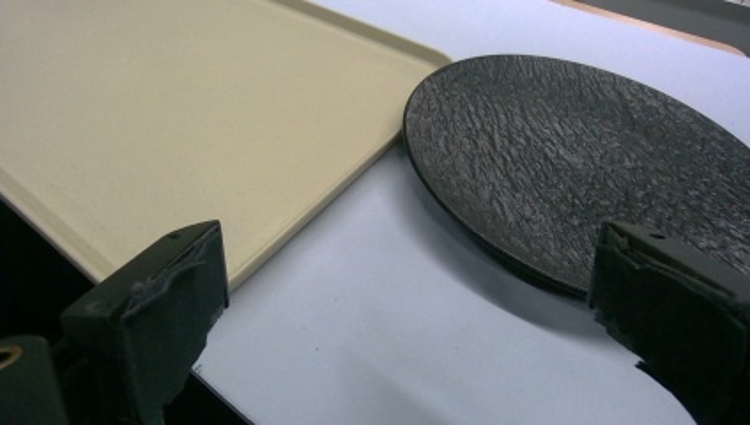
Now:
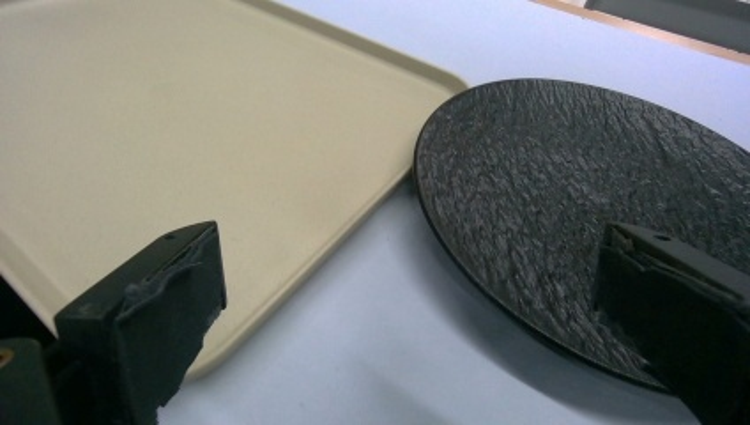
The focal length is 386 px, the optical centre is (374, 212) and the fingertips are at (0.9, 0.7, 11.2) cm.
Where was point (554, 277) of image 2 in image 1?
[531, 220]
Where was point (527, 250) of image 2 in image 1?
[507, 200]
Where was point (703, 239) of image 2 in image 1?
[665, 192]
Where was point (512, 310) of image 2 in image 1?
[495, 245]
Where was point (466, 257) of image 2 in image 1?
[452, 203]
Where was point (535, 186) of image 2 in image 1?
[514, 148]
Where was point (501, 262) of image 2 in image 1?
[483, 207]
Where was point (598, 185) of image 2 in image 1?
[573, 147]
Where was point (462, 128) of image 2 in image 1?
[447, 97]
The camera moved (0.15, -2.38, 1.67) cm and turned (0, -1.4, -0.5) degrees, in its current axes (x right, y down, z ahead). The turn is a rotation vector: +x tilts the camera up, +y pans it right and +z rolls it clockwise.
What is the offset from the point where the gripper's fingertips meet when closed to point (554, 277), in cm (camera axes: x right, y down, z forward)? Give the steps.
Match in image 1: (531, 220)
Lens distortion: small
Without the rotation = (531, 220) rotated by (0, 1.4, 0.5) degrees = (542, 222)
Parallax in y = 222 - 277 = -55 px
Pixels from centre = 222 - 212 = 10 px
Depth = (focal length * move down - pixels from centre * move ahead) / parallax = (386 * (-2.38) - 10 * 1.67) / (-55) = (-918.68 - 16.7) / (-55) = -935.38 / (-55) = 17.0 cm
Right of the camera = (x - centre x) * depth / focal length = (554 - 374) * 17.0 / 386 = 7.9 cm
Down from the camera = (y - centre y) * depth / focal length = (277 - 212) * 17.0 / 386 = 2.9 cm
From the fingertips = (right, down, depth) - fingertips = (7.9, 2.9, 17.0) - (0.9, 0.7, 11.2) = (7.0, 2.2, 5.8) cm
Would the fingertips close on that exact spot? no
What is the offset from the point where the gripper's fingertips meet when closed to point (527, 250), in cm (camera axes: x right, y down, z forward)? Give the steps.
Match in image 1: (507, 200)
Lens distortion: small
Without the rotation = (507, 200) rotated by (0, 1.4, 0.5) degrees = (518, 201)
Parallax in y = 201 - 250 = -49 px
Pixels from centre = 201 - 212 = -11 px
Depth = (focal length * move down - pixels from centre * move ahead) / parallax = (386 * (-2.38) - (-11) * 1.67) / (-49) = (-918.68 - (-18.37)) / (-49) = -900.31 / (-49) = 18.4 cm
Right of the camera = (x - centre x) * depth / focal length = (527 - 374) * 18.4 / 386 = 7.3 cm
Down from the camera = (y - centre y) * depth / focal length = (250 - 212) * 18.4 / 386 = 1.8 cm
From the fingertips = (right, down, depth) - fingertips = (7.3, 1.8, 18.4) - (0.9, 0.7, 11.2) = (6.4, 1.1, 7.2) cm
Would the fingertips close on that exact spot? no
